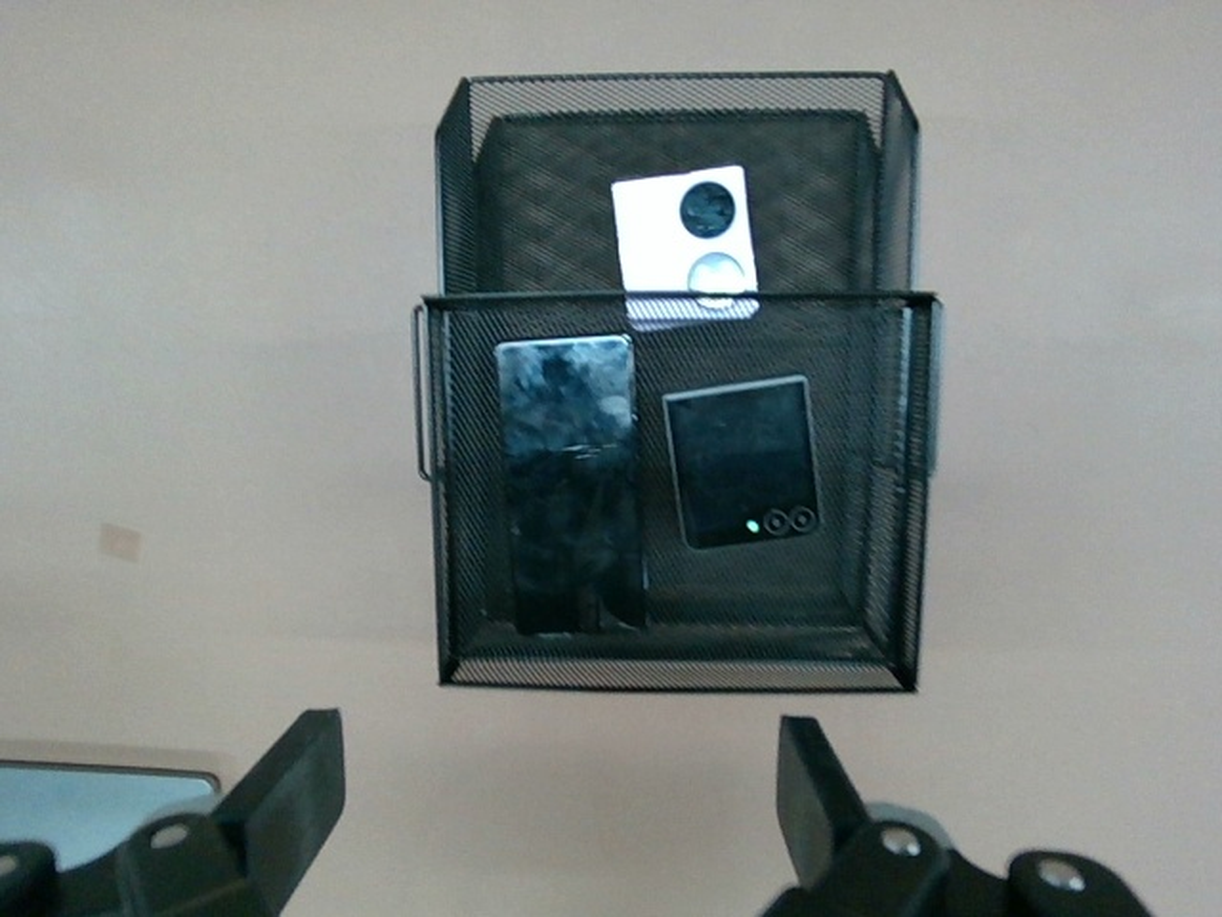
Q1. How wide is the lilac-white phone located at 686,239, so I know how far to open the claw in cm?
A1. about 7.6 centimeters

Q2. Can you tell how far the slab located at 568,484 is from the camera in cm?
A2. about 41.3 centimeters

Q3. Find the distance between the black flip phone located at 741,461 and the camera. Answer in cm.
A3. about 38.5 centimeters

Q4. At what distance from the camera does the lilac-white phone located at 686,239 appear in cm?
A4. about 41.7 centimeters

